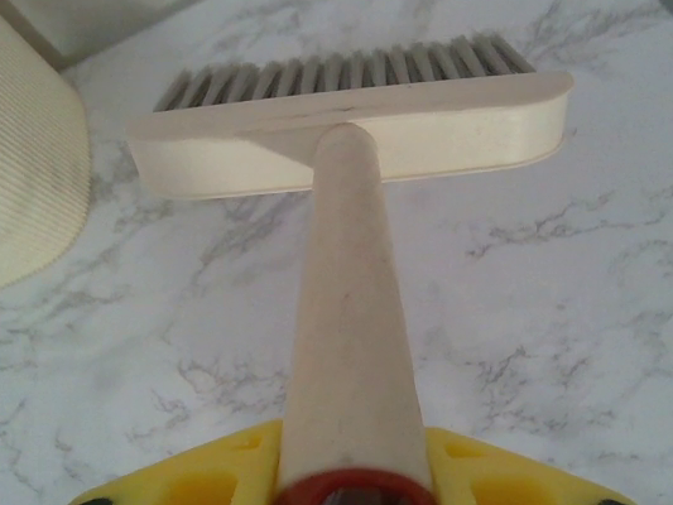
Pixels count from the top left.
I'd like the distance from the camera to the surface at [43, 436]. 35.3cm.
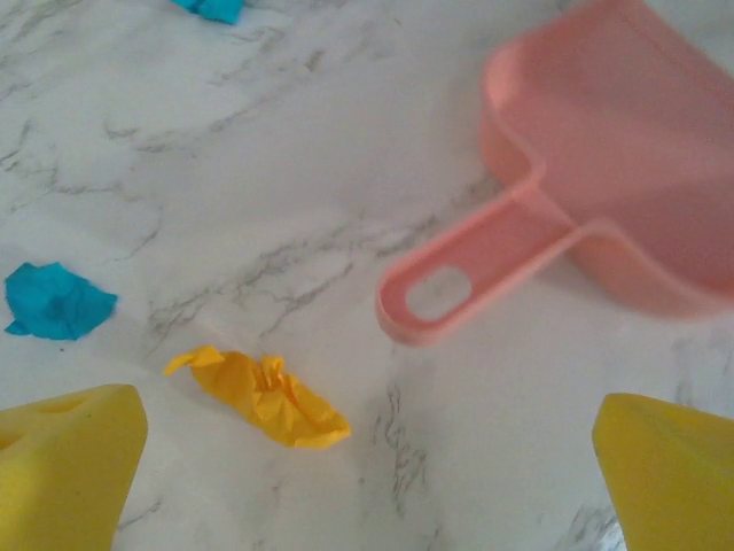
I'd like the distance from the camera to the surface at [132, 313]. 18.4cm.
